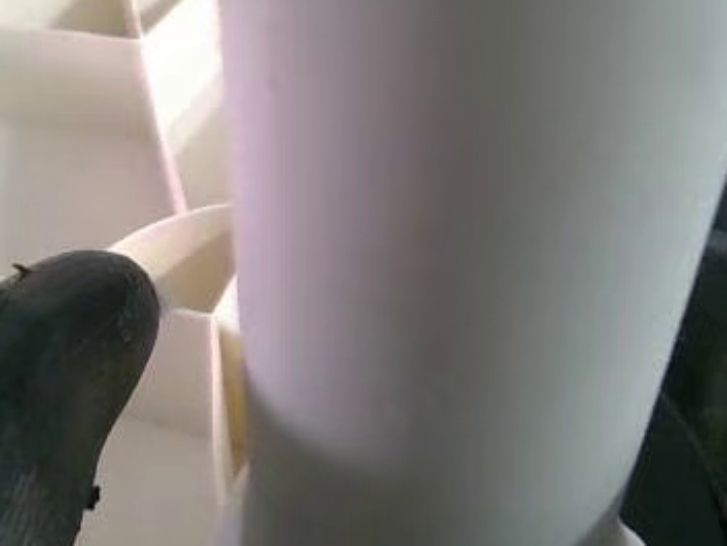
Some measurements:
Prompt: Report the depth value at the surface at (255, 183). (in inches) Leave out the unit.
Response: 2.6

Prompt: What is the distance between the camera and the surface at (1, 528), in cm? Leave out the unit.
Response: 6.4

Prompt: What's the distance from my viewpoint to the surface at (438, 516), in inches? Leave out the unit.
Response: 2.9

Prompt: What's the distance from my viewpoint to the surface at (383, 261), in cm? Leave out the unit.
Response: 6.1

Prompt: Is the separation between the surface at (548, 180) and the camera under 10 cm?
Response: yes

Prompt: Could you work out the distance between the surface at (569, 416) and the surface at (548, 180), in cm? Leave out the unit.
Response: 2.2

